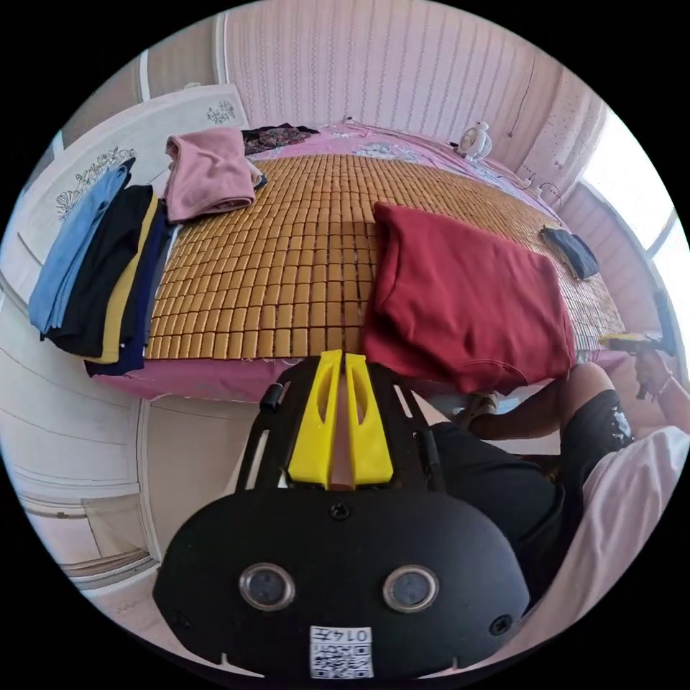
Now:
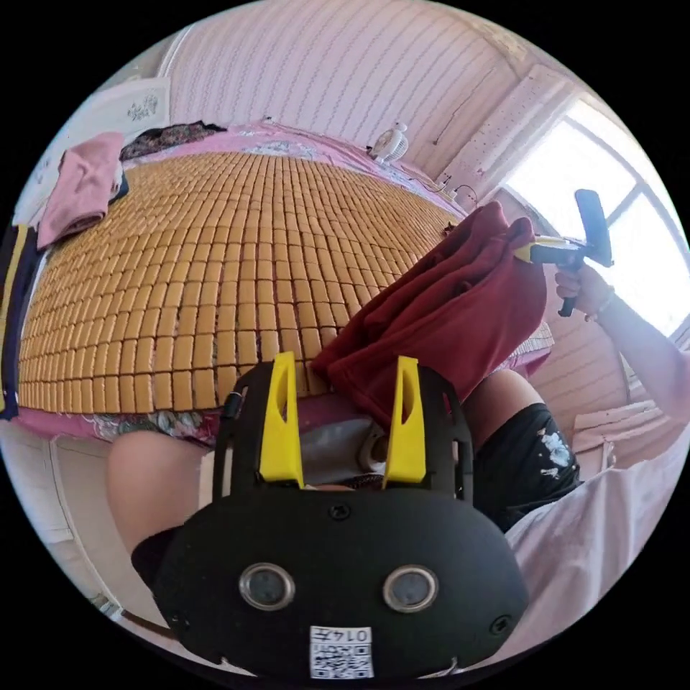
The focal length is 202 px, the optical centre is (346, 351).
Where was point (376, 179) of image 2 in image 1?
[475, 180]
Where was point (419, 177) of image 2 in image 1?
[505, 174]
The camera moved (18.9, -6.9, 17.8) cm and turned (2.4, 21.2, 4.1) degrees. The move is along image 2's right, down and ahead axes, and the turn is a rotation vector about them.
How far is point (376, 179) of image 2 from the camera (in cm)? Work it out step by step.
Match in image 1: (475, 180)
Lens distortion: too large to triangulate
Estimated depth ≈ 86.0 cm
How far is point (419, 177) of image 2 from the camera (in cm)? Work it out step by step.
Match in image 1: (505, 174)
Lens distortion: too large to triangulate
Estimated depth ≈ 140.2 cm
